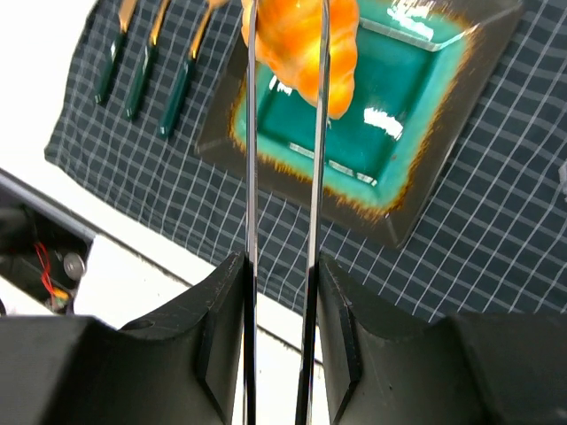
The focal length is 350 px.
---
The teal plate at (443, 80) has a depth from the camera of 11 inches.
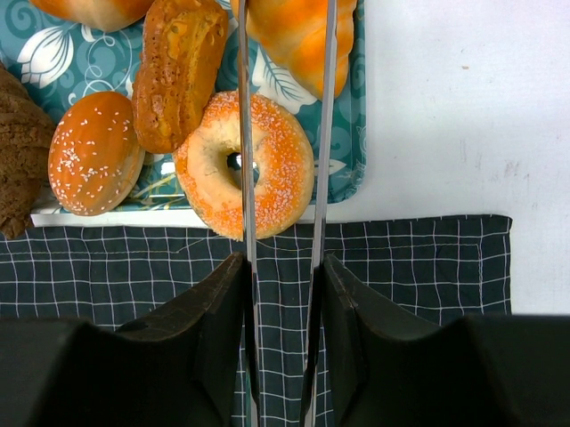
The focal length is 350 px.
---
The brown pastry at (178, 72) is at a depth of 8 inches.
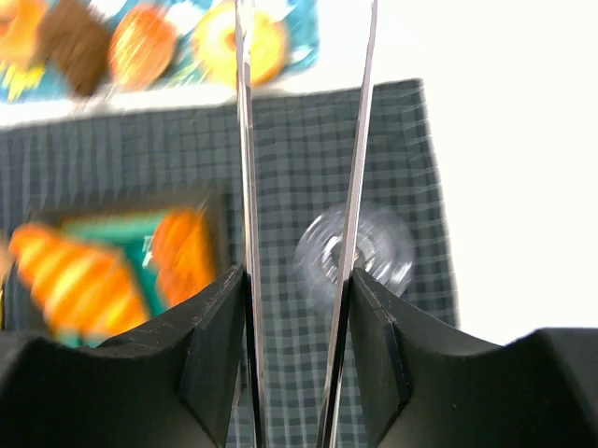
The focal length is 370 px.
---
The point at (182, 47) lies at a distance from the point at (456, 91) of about 11 inches.
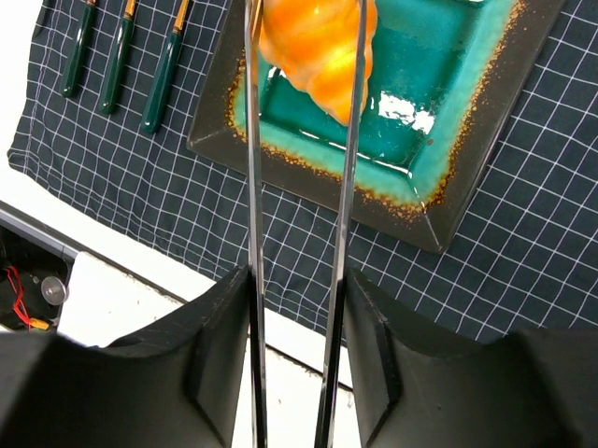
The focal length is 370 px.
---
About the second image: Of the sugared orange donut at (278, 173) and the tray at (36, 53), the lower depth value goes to the sugared orange donut.
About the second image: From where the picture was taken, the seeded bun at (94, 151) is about 8 inches away.
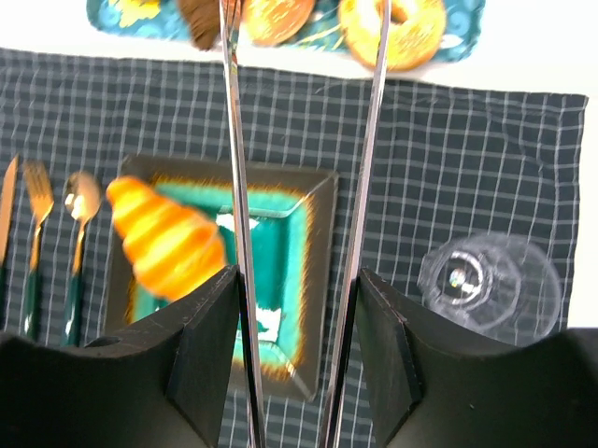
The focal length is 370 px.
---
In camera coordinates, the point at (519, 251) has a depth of 13 inches.
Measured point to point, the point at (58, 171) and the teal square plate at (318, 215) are 11 inches apart.
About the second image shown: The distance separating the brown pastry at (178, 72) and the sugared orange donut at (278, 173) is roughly 3 inches.
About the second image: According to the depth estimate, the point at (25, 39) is 10 inches from the camera.
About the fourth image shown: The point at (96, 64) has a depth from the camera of 13 inches.
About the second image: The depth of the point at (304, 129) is 9 inches.
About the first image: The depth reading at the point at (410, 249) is 12 inches.
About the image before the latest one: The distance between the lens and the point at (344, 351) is 12 inches.
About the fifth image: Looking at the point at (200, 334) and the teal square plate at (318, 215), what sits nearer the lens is the point at (200, 334).
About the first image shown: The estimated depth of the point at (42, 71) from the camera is 16 inches.
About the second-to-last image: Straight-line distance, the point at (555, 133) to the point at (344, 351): 8 inches.
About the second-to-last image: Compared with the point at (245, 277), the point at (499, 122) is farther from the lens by 4 inches.
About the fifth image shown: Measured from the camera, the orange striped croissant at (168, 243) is 12 inches away.
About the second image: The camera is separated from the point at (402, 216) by 10 inches.
